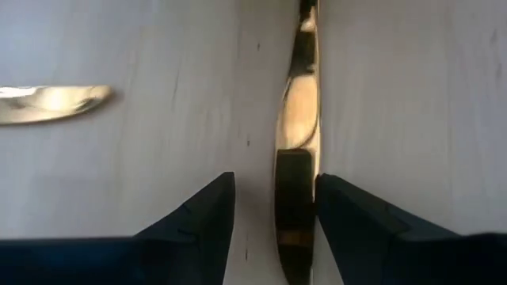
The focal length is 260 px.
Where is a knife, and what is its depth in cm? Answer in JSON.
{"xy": [41, 103], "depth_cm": 11.6}
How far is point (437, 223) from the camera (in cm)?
8.7
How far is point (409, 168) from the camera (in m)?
0.088
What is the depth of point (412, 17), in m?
0.099
